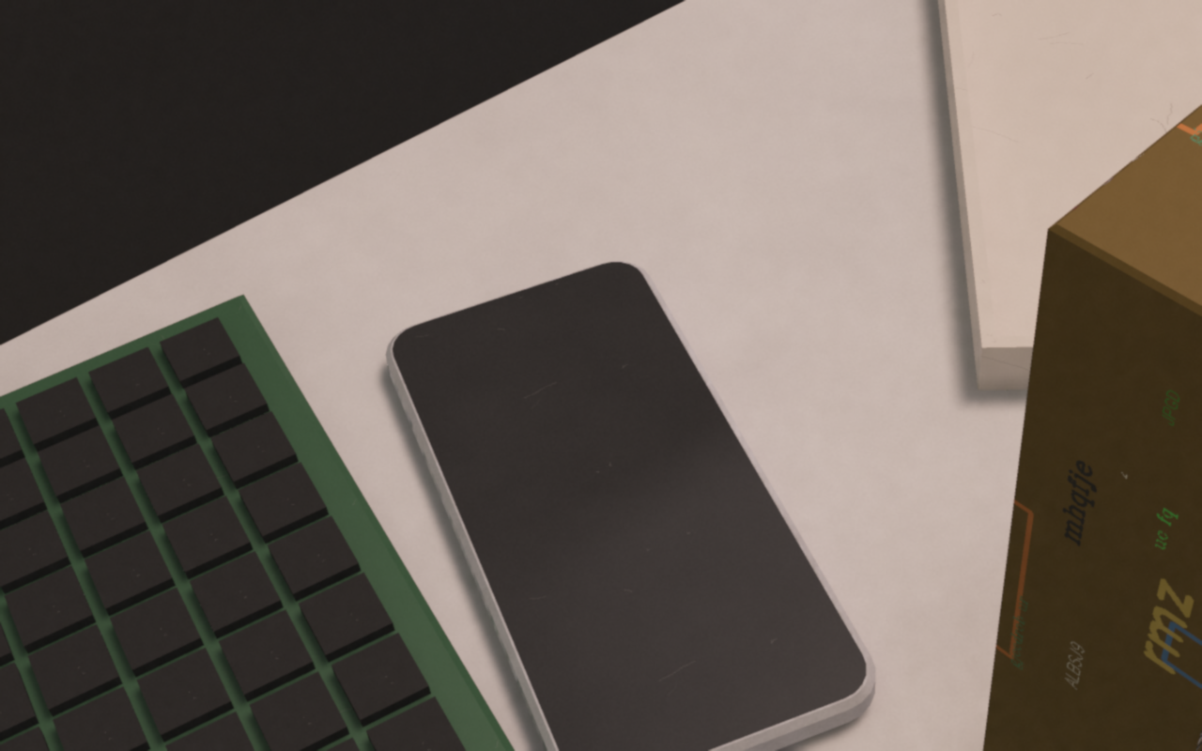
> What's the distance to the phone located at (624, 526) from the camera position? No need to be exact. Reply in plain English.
The phone located at (624, 526) is at a depth of 17 inches.
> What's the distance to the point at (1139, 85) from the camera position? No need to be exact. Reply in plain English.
The point at (1139, 85) is at a depth of 21 inches.
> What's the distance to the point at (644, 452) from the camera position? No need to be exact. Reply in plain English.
The point at (644, 452) is at a depth of 17 inches.
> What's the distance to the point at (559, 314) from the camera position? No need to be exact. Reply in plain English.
The point at (559, 314) is at a depth of 19 inches.
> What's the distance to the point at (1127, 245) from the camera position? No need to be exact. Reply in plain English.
The point at (1127, 245) is at a depth of 9 inches.
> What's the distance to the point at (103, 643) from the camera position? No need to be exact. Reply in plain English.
The point at (103, 643) is at a depth of 16 inches.
